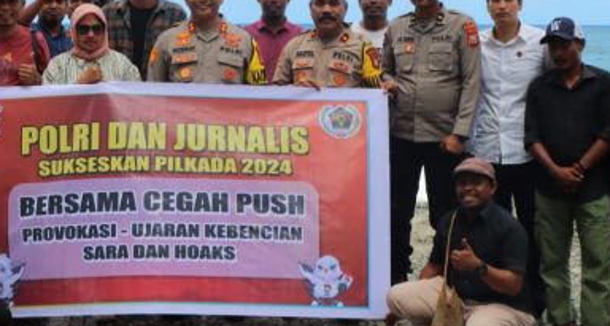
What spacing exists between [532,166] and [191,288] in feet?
7.63

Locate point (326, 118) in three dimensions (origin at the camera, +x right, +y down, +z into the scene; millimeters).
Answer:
(134, -284, 6348)

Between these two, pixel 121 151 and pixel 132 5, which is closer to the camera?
pixel 121 151

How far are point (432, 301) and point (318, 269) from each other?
2.43 ft

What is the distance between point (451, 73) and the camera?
6.53 metres

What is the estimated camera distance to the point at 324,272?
6.31m

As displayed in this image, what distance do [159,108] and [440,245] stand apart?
1927 millimetres

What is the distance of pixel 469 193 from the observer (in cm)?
588

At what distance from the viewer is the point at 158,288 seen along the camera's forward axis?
609cm

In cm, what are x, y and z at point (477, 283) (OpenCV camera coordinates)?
(103, 73, 610)

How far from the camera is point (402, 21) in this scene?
6772 mm

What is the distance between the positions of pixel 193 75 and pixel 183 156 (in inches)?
24.6

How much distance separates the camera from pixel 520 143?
6.47m

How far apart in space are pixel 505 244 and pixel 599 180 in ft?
2.75

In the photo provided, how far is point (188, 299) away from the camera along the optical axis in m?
6.11

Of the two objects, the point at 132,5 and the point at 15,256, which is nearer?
the point at 15,256

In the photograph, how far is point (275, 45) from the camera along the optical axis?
24.5ft

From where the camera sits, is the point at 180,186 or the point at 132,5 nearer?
the point at 180,186

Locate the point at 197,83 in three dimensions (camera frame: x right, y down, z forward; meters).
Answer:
(-0.69, -0.51, 6.30)

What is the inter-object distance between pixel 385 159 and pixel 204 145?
116 cm

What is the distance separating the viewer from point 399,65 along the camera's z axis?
6693 millimetres
